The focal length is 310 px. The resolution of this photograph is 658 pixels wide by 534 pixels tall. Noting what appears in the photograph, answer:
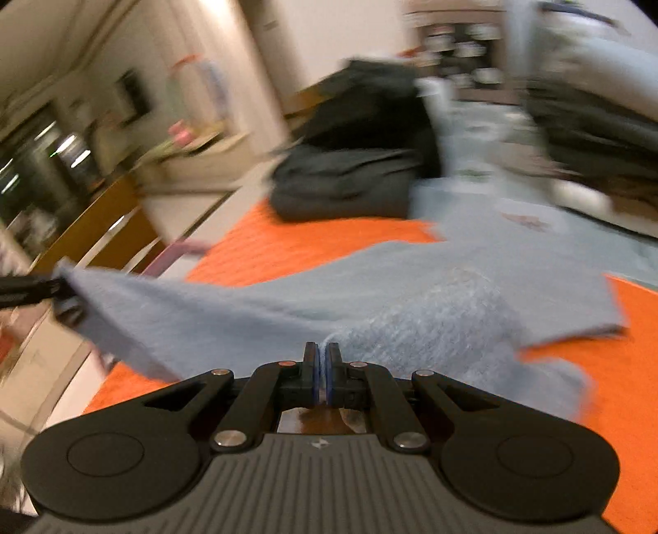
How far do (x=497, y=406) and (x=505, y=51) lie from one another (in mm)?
824

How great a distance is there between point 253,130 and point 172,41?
1356 millimetres

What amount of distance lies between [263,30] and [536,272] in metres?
3.988

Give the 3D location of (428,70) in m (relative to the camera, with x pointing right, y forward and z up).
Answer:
(0.284, 0.655, 0.561)

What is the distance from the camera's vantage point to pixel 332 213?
0.403 m

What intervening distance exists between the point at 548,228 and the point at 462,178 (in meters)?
0.165

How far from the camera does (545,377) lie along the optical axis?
7.91 inches

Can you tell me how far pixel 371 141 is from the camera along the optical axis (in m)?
0.402

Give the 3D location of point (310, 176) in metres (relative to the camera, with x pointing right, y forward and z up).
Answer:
(-0.018, 0.407, 0.139)

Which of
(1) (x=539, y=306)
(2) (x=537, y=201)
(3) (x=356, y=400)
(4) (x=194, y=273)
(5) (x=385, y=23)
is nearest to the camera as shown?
(3) (x=356, y=400)

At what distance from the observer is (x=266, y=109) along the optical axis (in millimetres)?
2584

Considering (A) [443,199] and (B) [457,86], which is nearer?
(A) [443,199]

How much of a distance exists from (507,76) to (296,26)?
830 mm

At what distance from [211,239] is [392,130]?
187.9cm

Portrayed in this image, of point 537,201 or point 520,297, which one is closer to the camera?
point 520,297

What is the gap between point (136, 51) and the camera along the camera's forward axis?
2240 millimetres

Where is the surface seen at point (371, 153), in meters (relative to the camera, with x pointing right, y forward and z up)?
(0.064, 0.388, 0.167)

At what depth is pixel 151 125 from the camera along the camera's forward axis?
123.64 inches

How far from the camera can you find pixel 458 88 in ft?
2.124

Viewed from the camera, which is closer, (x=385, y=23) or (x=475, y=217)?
(x=475, y=217)

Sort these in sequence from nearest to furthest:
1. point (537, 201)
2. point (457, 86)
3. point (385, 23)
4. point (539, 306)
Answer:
1. point (539, 306)
2. point (537, 201)
3. point (457, 86)
4. point (385, 23)

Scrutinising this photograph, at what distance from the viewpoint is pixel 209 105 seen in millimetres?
2541

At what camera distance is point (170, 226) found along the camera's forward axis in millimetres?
2496
